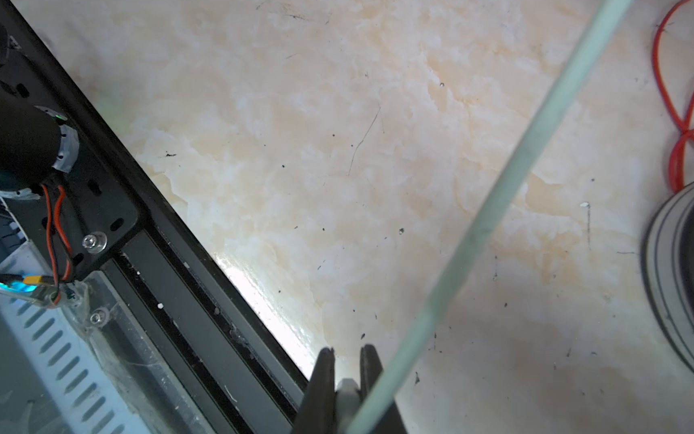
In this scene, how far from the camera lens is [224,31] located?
243 mm

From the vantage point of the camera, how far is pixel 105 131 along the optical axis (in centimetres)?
22.9

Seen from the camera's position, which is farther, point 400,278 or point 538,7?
point 538,7

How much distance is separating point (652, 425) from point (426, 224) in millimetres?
190

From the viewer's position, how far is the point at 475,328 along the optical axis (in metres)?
0.199

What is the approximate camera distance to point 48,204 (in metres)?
0.199

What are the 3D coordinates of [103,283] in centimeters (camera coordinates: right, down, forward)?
(-17.9, 4.6, 20.2)

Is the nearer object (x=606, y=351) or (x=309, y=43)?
(x=606, y=351)

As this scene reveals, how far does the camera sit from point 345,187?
21.8 centimetres

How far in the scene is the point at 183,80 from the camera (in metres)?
0.236

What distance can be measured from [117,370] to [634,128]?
0.432m

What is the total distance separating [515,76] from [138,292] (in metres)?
0.346

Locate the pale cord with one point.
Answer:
(517, 176)

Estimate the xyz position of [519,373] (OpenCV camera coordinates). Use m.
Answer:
(0.120, 0.101, 0.194)

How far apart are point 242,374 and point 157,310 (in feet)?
0.260

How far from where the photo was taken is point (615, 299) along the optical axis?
0.201m

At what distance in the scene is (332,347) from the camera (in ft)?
0.652

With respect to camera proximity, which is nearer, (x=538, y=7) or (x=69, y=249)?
(x=69, y=249)
